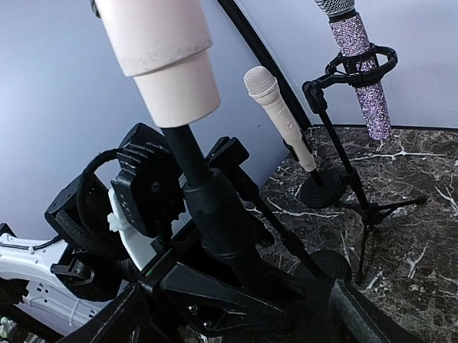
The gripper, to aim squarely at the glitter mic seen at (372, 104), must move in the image up.
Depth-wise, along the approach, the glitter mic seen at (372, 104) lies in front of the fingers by 260 millimetres.
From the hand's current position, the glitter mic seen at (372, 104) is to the right.
